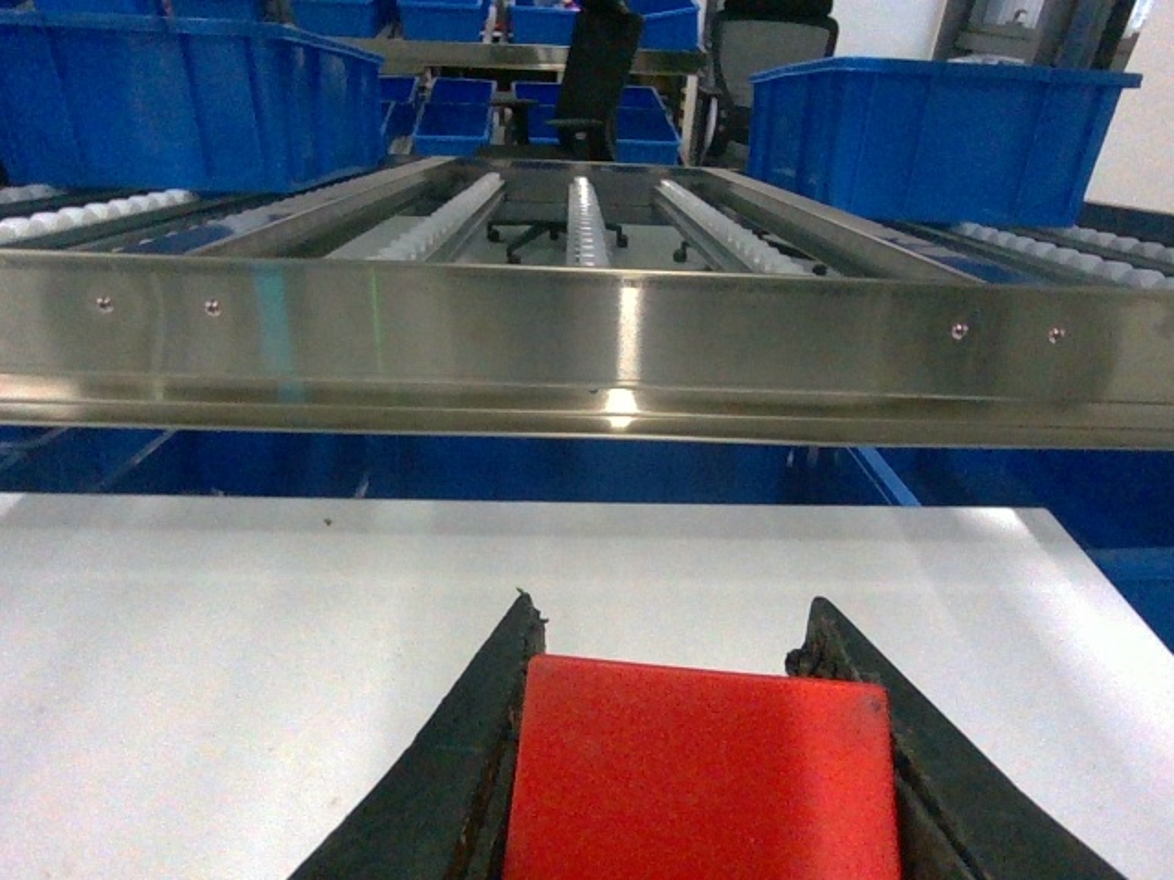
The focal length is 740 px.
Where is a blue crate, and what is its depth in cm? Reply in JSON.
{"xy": [927, 142], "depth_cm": 84.7}
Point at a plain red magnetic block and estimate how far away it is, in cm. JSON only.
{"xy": [657, 770], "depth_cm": 6.6}
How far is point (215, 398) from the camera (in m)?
0.419
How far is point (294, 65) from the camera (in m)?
0.812
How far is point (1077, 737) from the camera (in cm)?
38.0
